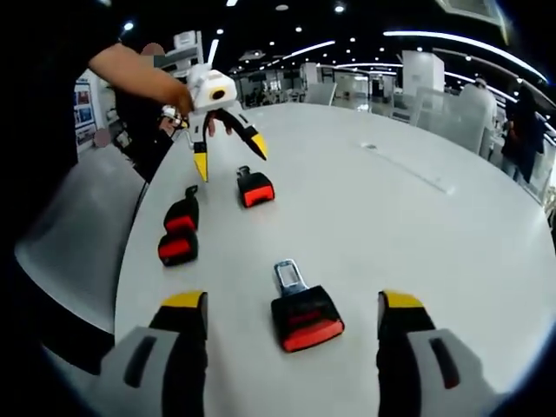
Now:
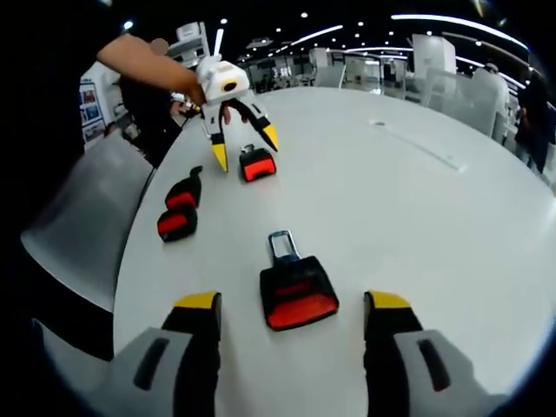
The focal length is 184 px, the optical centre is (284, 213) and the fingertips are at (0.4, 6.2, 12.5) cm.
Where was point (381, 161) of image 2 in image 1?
[373, 186]
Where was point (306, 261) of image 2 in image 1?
[312, 290]
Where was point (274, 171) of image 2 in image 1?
[272, 197]
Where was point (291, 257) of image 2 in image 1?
[298, 287]
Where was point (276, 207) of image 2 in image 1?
[277, 234]
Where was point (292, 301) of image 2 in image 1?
[303, 327]
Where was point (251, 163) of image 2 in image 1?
[251, 189]
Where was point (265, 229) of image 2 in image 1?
[269, 258]
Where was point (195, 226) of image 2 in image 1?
[196, 251]
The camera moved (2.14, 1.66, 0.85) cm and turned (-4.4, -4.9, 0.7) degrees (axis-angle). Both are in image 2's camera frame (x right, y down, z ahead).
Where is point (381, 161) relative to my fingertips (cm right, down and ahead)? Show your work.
Same point in image 1: (373, 186)
Lens distortion: too large to triangulate
Estimated depth ≈ 27.4 cm
Right of the camera ≈ 16.6 cm
Down from the camera ≈ -9.0 cm
Offset = (right, down, depth) − fingertips = (16.6, -9.0, 27.4) − (0.4, 6.2, 12.5) = (16.2, -15.2, 14.9) cm
Is that point where the fingertips would close? no
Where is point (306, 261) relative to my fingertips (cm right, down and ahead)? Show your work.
Same point in image 1: (312, 290)
Lens distortion: too large to triangulate
Estimated depth ≈ 13.6 cm
Right of the camera = (x − centre x) × depth ÷ focal length = (306 − 284) × 13.6 ÷ 184 = 1.6 cm
Down from the camera = (y − centre y) × depth ÷ focal length = (261 − 213) × 13.6 ÷ 184 = 3.5 cm
Offset = (right, down, depth) − fingertips = (1.6, 3.5, 13.6) − (0.4, 6.2, 12.5) = (1.2, -2.7, 1.1) cm
Is that point where the fingertips would close? no
